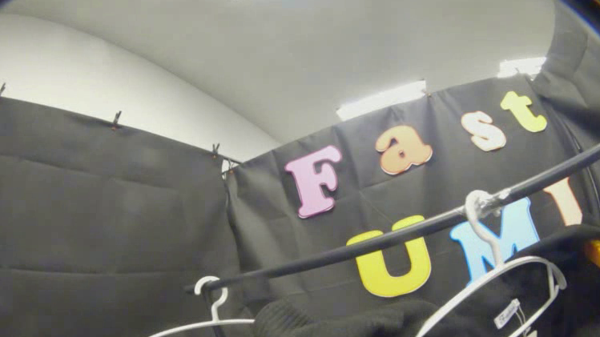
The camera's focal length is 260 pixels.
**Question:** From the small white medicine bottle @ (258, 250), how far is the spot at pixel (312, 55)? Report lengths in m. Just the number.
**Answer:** not found

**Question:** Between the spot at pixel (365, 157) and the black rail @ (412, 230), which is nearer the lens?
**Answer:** black rail @ (412, 230)

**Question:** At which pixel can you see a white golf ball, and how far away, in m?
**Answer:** can't see any white golf ball

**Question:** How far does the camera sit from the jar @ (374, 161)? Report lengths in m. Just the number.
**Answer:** jar not found

